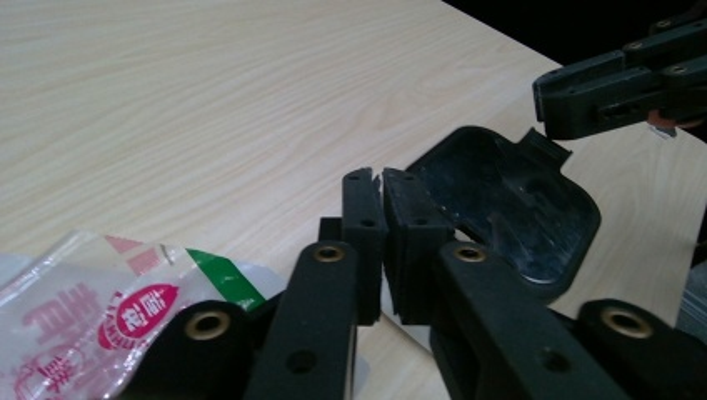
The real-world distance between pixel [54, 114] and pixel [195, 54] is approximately 0.122 m.
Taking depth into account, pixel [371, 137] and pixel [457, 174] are 0.150 m apart.
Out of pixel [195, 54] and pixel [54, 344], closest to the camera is pixel [54, 344].
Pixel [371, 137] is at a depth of 0.294 m.
